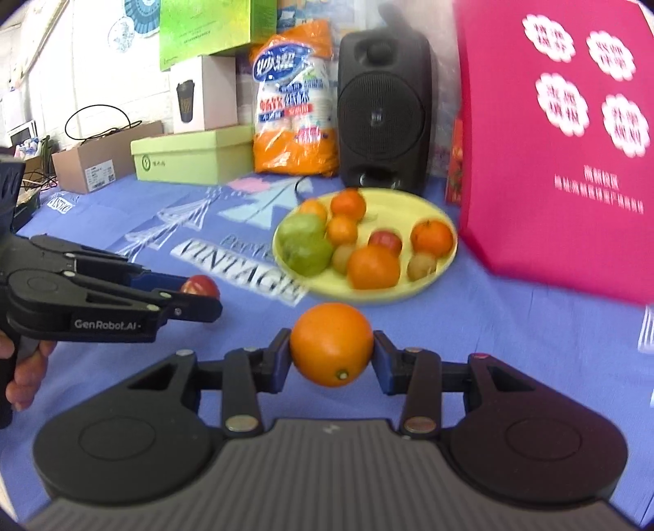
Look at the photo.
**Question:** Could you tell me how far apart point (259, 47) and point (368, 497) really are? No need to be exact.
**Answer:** about 573 mm

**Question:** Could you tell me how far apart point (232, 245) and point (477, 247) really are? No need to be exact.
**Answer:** about 252 mm

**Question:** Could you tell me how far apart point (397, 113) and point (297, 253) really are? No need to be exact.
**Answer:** about 219 mm

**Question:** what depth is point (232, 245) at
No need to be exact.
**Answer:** about 326 mm

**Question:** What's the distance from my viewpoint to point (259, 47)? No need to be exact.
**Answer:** about 420 mm

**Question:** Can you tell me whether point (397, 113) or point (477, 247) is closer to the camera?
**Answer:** point (477, 247)

